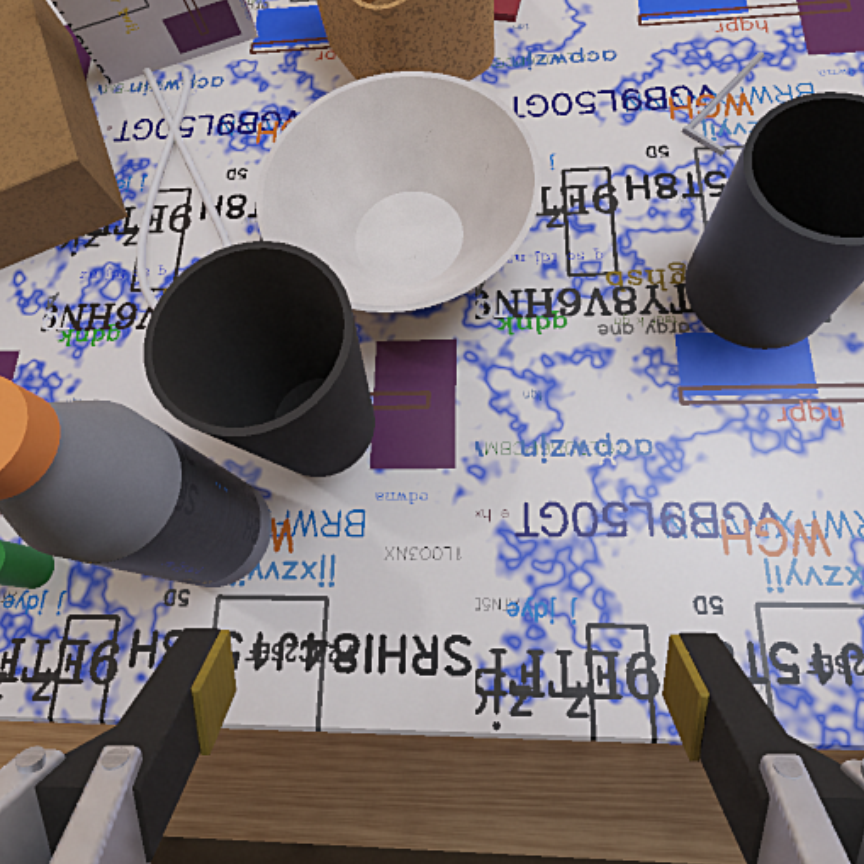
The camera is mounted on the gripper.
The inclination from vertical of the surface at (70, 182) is 0 degrees.
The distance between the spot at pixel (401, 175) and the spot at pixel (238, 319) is 13.2 centimetres.
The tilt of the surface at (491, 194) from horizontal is 51 degrees.
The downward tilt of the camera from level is 71 degrees.
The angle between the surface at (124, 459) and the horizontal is 68 degrees.
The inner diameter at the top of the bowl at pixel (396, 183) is 12.5 centimetres.
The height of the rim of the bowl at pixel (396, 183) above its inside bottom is 4.2 centimetres.
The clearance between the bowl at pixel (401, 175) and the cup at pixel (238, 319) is 1.0 centimetres.
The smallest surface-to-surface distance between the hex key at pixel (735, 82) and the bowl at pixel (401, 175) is 10.3 centimetres.
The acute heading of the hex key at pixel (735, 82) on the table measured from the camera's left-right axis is 46 degrees.
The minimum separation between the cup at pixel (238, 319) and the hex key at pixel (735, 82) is 21.7 centimetres.
